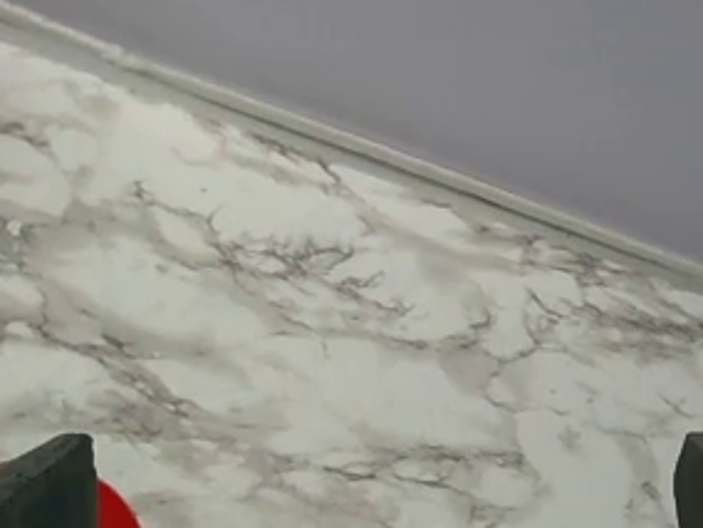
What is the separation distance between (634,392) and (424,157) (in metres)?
0.232

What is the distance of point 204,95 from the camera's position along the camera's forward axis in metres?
0.719

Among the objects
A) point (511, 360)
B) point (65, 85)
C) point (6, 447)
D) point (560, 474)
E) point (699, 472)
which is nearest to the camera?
point (699, 472)

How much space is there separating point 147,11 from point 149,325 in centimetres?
24.4

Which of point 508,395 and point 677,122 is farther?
point 677,122

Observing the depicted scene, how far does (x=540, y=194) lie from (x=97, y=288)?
332 millimetres

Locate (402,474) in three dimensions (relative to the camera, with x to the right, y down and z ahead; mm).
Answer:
(30, 124, 568)

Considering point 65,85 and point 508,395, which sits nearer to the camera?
point 508,395

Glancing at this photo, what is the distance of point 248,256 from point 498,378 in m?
0.180

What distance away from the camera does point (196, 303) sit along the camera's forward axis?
0.609 m

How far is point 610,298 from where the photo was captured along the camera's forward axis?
0.689 m

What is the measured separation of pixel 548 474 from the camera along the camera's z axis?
589mm

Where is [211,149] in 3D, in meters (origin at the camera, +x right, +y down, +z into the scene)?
(-0.095, -0.077, 0.689)

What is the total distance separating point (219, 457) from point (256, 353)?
0.241ft

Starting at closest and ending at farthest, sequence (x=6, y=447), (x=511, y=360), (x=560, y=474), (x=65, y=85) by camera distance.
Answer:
(x=6, y=447)
(x=560, y=474)
(x=511, y=360)
(x=65, y=85)

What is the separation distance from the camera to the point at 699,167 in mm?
680

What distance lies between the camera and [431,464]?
576mm

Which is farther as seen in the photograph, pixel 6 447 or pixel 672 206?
pixel 672 206

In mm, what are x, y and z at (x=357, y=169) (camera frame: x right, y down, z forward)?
(6, -67, 709)

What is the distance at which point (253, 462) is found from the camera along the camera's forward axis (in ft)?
1.811

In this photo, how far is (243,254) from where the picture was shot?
641 millimetres

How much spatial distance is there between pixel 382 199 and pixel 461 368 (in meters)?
0.142

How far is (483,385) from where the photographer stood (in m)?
0.619
